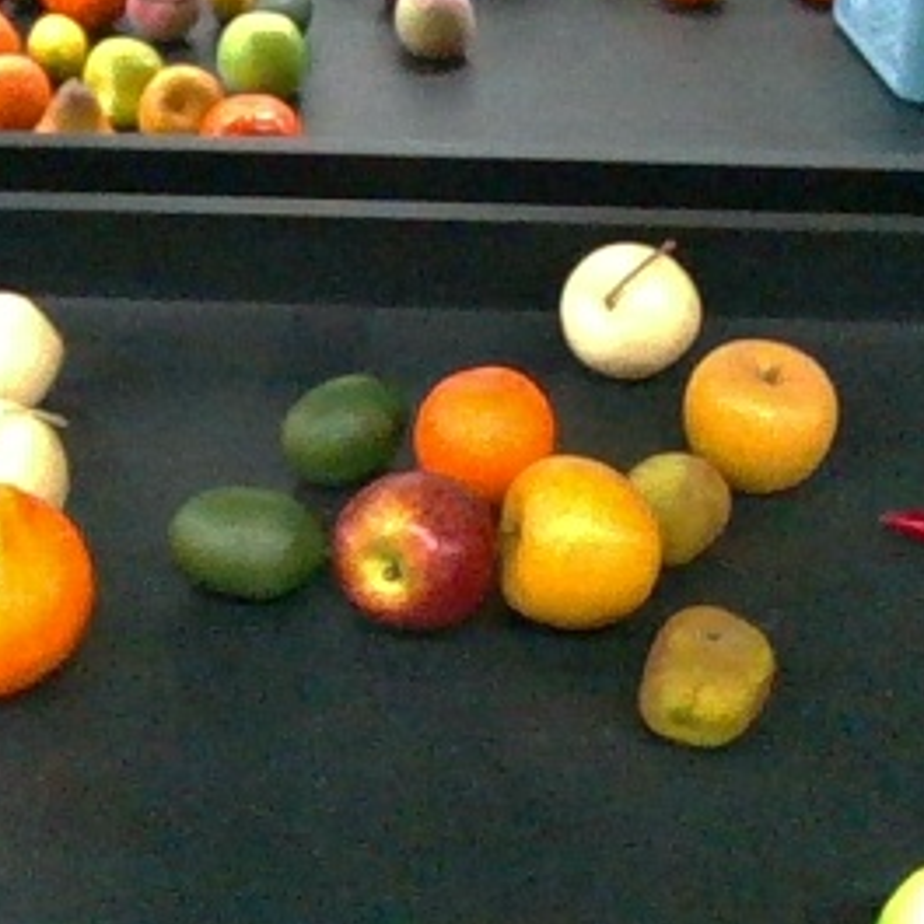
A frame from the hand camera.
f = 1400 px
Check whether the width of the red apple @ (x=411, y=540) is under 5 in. Yes.
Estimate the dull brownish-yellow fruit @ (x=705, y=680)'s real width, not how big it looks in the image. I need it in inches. 2.2 in.
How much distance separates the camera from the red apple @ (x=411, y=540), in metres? 0.679 m.
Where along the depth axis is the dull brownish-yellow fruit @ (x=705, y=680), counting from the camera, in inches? 24.9 in.
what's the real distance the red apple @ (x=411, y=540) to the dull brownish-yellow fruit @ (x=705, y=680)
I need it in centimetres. 15.1 cm.
